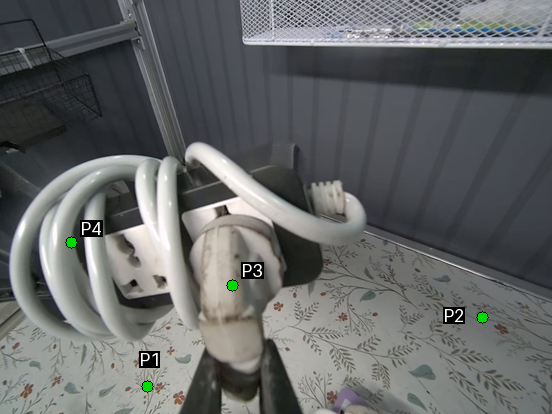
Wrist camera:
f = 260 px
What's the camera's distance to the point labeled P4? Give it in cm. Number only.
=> 8.9
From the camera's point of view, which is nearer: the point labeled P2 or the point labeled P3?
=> point labeled P3
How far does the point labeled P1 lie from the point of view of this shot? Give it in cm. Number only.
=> 36.6
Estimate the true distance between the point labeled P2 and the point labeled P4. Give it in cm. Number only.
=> 54.7
